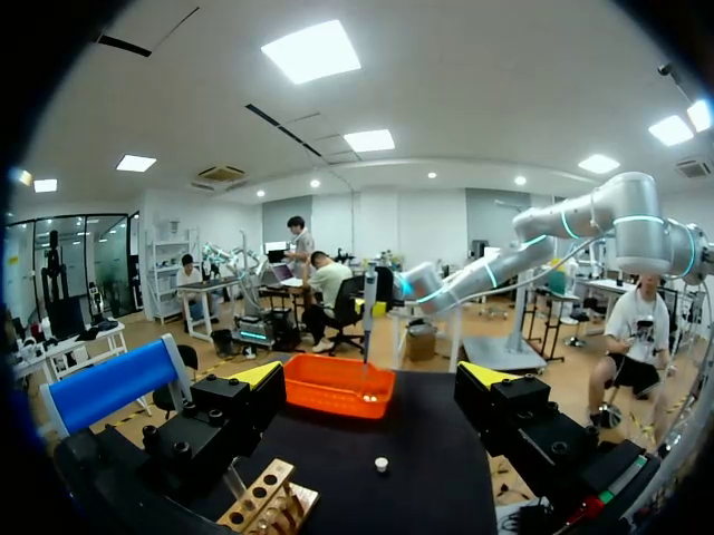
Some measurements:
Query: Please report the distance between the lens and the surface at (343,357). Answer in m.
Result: The surface at (343,357) sits about 2.444 metres away.
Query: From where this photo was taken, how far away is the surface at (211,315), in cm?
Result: Estimated at 346.8 centimetres.
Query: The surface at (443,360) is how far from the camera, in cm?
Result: I'd say 227.8 centimetres.
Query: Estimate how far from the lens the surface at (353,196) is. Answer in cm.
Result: Maybe 544.3 centimetres.
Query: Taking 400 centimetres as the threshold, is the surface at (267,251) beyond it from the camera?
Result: yes
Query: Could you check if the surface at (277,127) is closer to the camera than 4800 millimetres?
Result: yes
